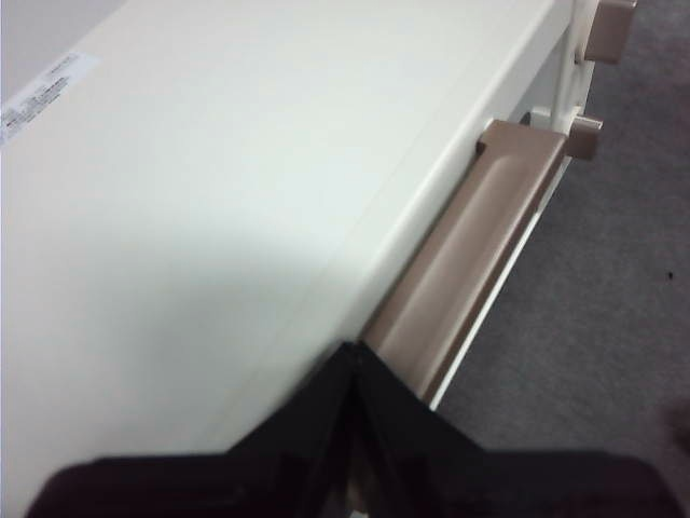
If depth is the z coordinate along the optical axis, pointing away from the lens, is the depth of the handle near (x=474, y=270) higher than that of the white sticker near (x=41, y=95)? No.
If the left half of the photo were blacked out, could you still see the white sticker near (x=41, y=95)? No.
To push the white sticker near (x=41, y=95) aside, should the gripper travel along the left or right part of the frame? Left.
